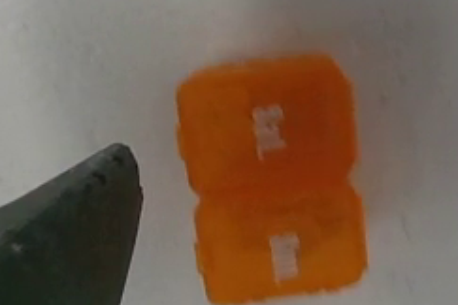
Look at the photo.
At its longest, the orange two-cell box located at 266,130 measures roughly six centimetres.
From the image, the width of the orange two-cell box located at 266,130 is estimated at four centimetres.
